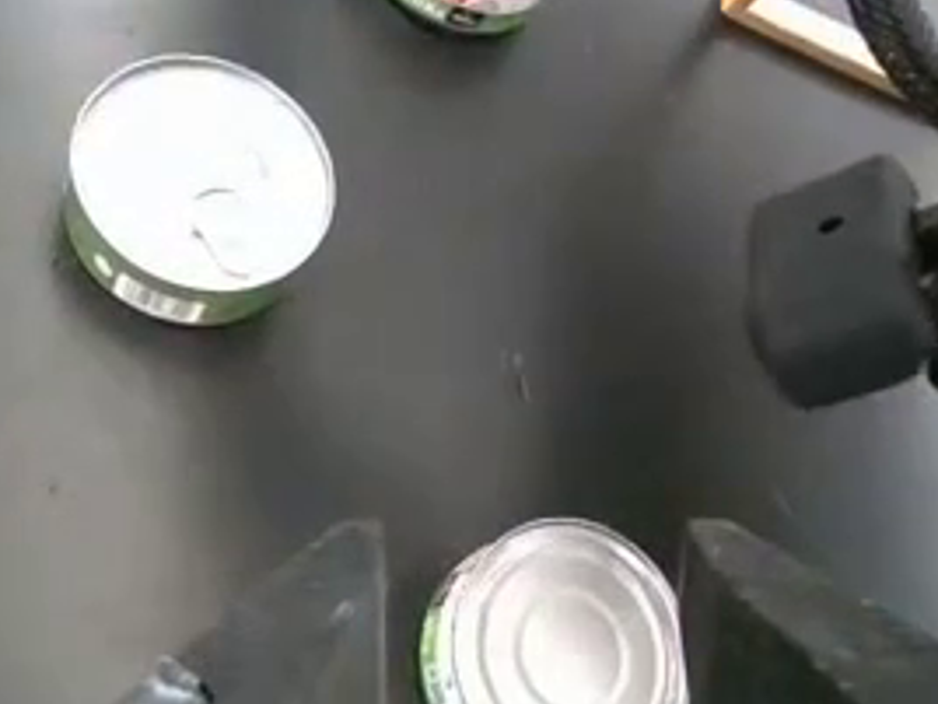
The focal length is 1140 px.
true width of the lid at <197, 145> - 8.3 centimeters.
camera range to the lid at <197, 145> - 36.6 centimeters.
